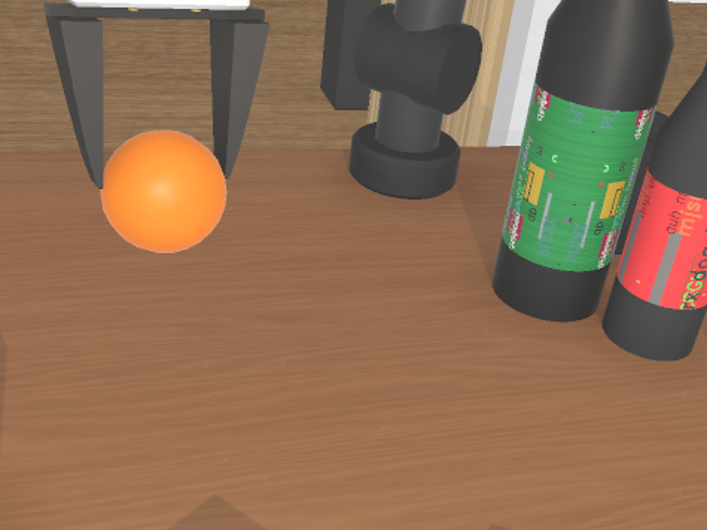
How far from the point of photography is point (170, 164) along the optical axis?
47.2 cm

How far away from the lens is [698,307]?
539 mm

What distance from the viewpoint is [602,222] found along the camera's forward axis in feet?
1.797

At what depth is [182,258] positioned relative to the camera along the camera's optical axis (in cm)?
60.5

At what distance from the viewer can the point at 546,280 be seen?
56.9 centimetres

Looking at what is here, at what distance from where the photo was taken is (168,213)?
47.5cm

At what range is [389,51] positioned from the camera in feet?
2.223

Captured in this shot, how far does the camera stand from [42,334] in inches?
20.32

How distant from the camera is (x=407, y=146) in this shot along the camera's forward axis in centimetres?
71.4

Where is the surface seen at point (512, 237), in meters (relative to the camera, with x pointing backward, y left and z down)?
(-0.577, -0.106, -0.018)
